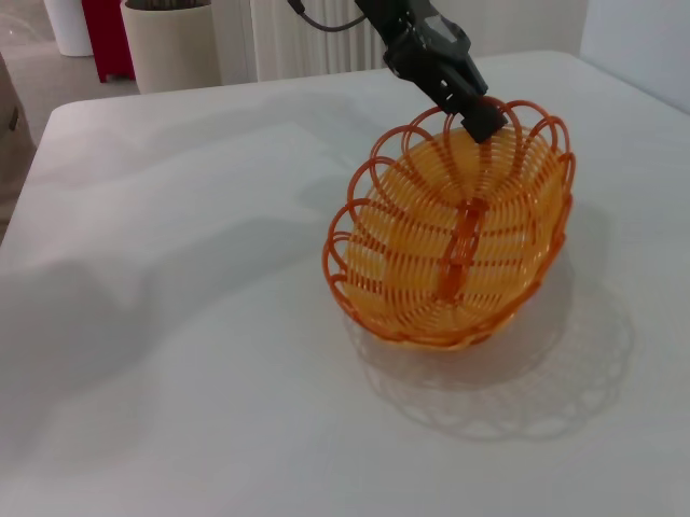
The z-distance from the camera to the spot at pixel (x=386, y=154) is 55.0 cm.
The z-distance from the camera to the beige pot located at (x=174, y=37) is 187.8 cm.
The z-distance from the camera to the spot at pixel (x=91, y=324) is 36.9 cm.
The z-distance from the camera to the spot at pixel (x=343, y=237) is 42.7 cm.
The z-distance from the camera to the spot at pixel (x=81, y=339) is 35.8 cm.
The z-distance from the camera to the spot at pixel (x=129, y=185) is 51.8 cm.
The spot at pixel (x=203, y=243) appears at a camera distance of 43.8 cm.
